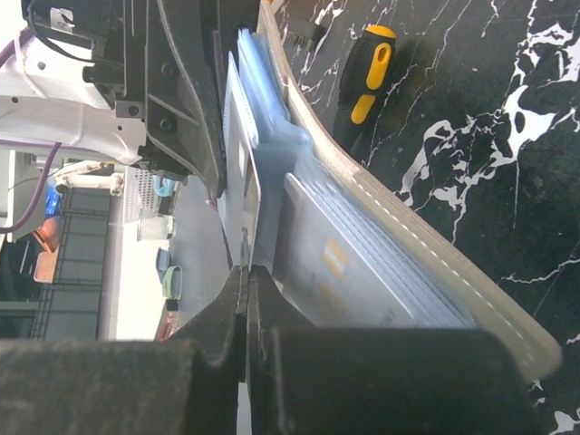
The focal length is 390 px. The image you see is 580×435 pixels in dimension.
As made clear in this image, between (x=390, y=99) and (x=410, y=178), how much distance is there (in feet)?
0.205

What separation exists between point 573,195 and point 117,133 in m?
0.475

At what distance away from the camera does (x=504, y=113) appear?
0.197 m

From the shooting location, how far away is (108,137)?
0.484m

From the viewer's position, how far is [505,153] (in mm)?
195

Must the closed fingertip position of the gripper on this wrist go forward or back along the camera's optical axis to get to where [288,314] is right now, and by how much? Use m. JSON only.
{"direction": "back", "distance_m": 0.057}

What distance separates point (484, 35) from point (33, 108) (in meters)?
0.441

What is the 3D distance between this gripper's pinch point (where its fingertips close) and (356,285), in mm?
59

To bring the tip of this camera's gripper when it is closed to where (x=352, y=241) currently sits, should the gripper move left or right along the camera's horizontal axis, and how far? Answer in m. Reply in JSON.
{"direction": "right", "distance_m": 0.030}

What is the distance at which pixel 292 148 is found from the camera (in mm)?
121

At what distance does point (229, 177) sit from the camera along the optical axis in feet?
0.529

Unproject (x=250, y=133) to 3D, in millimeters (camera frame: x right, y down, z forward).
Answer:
(-13, -26, 122)

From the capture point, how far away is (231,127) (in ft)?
0.500

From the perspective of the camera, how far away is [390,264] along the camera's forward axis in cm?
9.2

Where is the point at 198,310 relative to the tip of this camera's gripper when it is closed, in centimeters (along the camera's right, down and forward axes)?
(-16.0, 15.5, 58.2)

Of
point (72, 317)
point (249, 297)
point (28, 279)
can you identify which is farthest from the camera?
point (28, 279)

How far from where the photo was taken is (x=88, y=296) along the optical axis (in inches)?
94.39

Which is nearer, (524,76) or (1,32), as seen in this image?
(524,76)

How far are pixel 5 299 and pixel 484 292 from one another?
3302 mm

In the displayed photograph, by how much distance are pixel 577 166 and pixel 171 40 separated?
17.8 cm

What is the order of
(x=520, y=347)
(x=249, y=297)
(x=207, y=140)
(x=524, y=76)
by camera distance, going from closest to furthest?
(x=520, y=347), (x=249, y=297), (x=207, y=140), (x=524, y=76)

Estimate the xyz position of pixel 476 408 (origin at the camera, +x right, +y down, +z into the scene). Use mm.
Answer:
(14, 15, 31)

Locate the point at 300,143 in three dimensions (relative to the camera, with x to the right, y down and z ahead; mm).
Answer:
(3, -23, 121)

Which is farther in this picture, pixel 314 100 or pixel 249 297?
pixel 314 100

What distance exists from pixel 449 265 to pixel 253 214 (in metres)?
0.065

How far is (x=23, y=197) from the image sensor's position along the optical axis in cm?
101.6

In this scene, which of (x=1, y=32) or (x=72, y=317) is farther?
(x=72, y=317)
